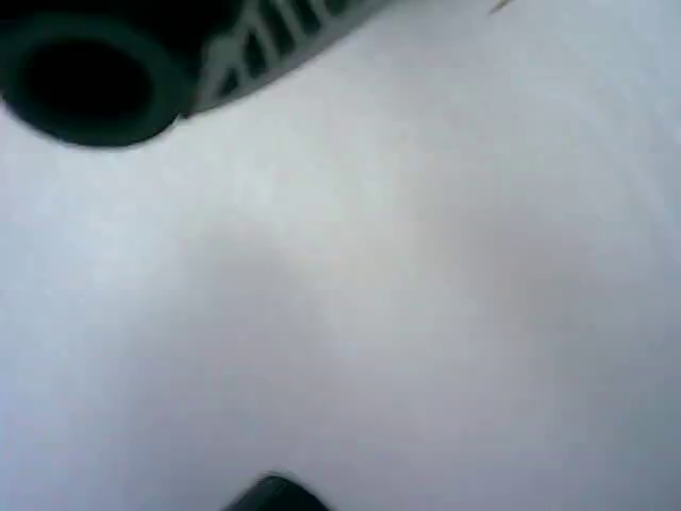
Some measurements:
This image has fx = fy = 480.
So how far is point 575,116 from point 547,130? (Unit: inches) Best guess: 0.3 inches.
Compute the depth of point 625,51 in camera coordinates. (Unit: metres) About 0.143 metres.
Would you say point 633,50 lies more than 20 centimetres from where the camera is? no
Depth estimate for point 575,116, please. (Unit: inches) That's 6.1 inches.
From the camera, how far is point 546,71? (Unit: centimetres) Maybe 14.7 centimetres.
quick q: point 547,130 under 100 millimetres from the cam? no
